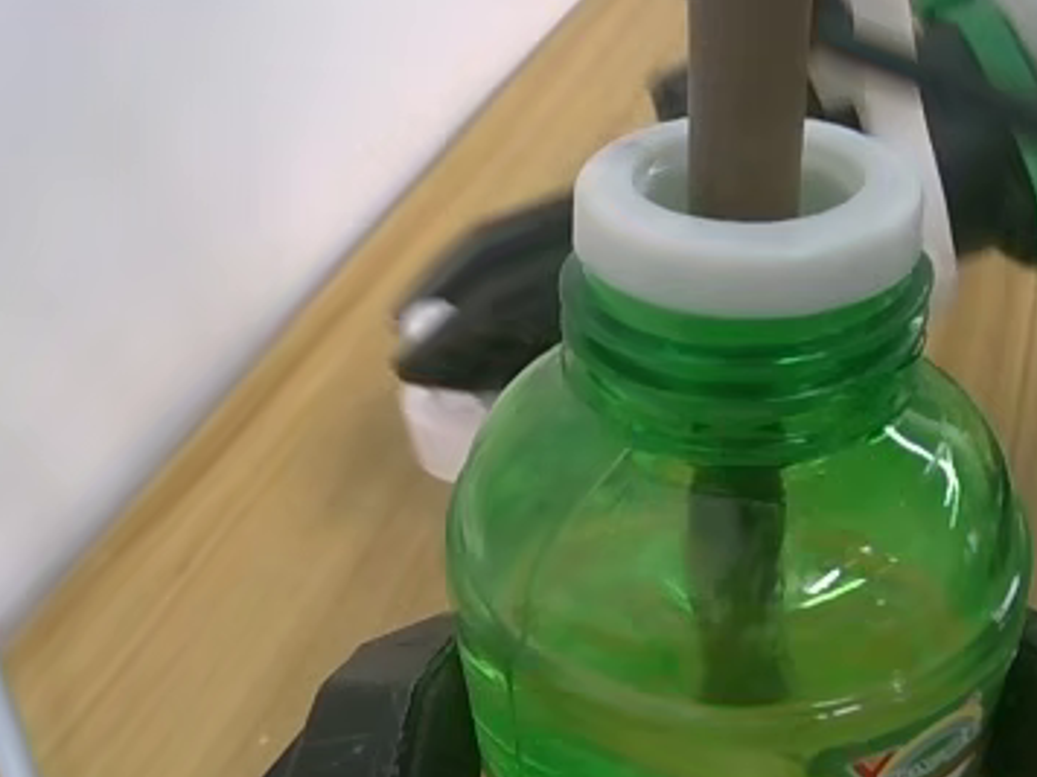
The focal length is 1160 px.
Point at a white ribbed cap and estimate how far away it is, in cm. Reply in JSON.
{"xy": [849, 248], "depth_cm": 6.4}
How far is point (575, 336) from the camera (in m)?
0.074
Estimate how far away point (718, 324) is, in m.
0.066
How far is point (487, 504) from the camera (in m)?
0.080
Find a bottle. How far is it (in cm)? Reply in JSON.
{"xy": [744, 560], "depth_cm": 7.2}
